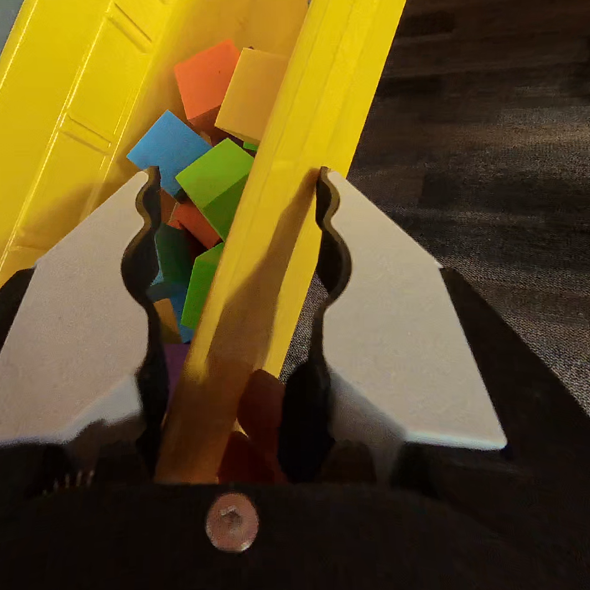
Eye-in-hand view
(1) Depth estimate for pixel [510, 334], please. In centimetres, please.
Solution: 8.5cm
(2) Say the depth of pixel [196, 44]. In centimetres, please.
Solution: 20.7cm
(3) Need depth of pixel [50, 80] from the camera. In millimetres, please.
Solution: 160mm
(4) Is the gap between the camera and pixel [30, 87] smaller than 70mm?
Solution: no
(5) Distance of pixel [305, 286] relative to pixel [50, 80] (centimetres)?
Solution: 13.4cm
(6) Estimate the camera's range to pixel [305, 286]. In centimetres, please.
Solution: 17.2cm
